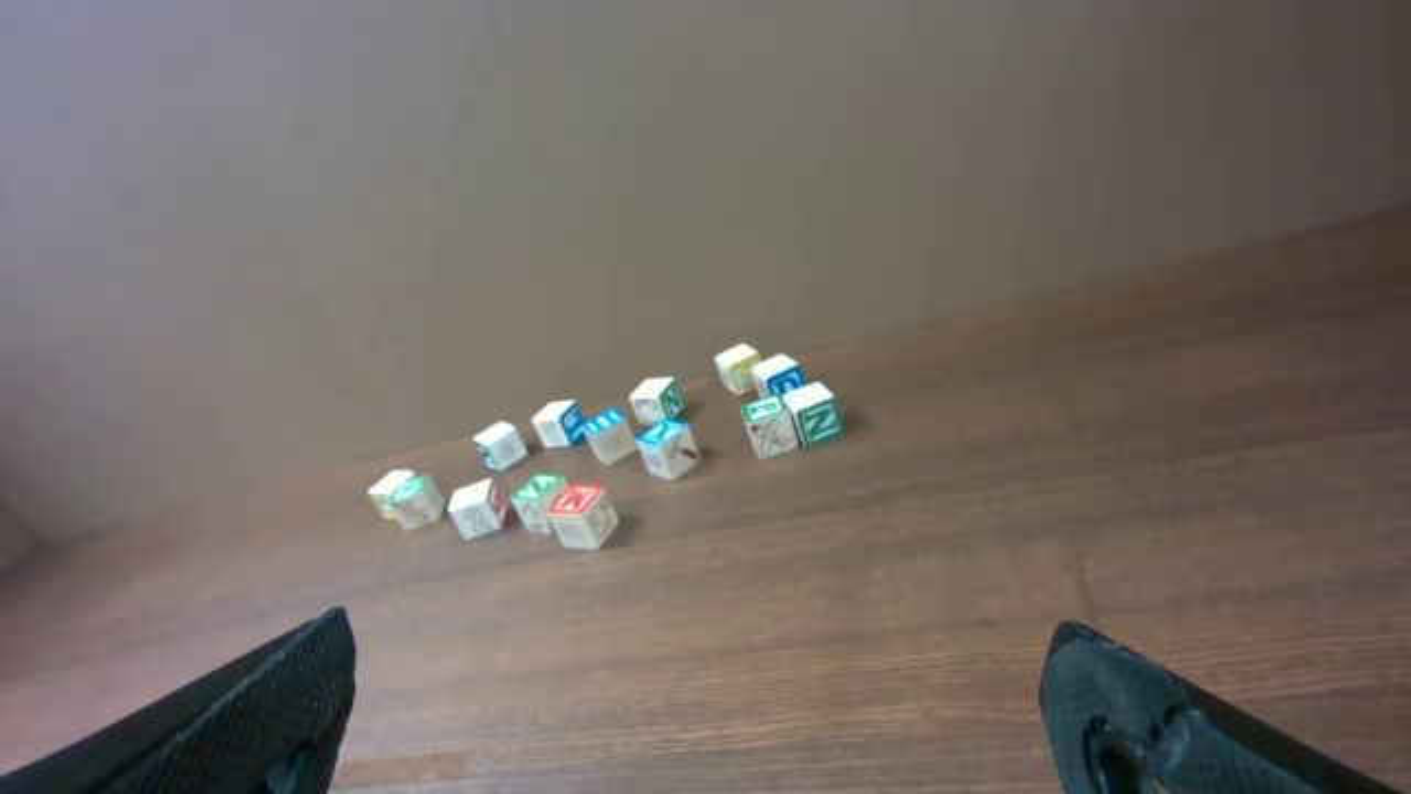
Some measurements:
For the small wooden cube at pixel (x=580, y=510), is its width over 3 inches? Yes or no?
no

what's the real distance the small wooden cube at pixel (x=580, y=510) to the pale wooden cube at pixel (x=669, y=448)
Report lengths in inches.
around 3.1 inches

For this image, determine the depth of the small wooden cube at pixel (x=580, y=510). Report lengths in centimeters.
around 45.5 centimeters

